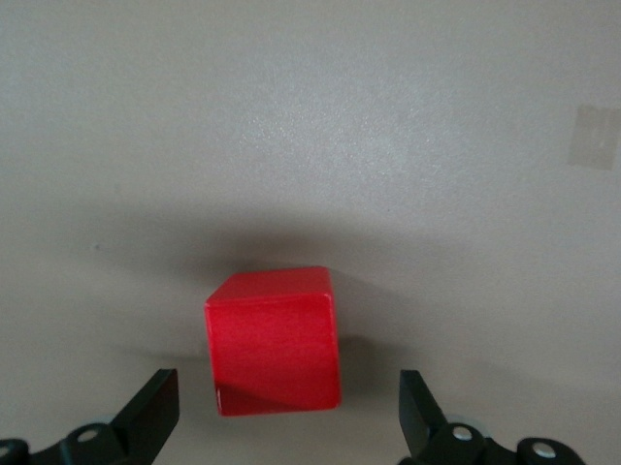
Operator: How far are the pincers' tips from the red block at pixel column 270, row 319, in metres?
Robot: 0.047 metres.
